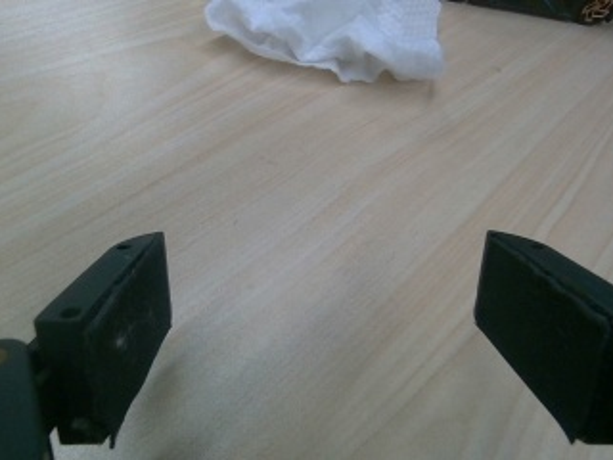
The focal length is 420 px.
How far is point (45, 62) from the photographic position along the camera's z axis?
0.16 meters

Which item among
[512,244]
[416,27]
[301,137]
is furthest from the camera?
[416,27]

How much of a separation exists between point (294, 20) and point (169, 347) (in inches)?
5.90

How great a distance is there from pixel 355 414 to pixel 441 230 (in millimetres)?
74

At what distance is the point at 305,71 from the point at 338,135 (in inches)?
1.65

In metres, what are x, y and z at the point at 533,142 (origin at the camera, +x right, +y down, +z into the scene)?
(0.103, -0.040, 0.195)

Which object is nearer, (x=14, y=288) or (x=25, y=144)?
(x=14, y=288)

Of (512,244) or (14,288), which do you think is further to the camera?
(14,288)

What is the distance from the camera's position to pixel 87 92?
0.16 m

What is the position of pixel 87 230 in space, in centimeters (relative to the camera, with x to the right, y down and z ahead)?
(-6.8, 0.0, 12.4)

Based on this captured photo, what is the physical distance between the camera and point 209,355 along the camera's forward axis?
4.39 inches

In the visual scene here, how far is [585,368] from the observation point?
7.0 centimetres

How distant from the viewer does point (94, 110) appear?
153mm

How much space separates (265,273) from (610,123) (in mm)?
198

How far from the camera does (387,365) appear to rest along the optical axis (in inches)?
4.77

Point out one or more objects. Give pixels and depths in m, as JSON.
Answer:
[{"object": "tissue", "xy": [336, 33], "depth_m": 0.192}]

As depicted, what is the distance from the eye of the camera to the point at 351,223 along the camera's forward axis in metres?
0.15

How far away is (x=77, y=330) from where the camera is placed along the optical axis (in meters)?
0.06
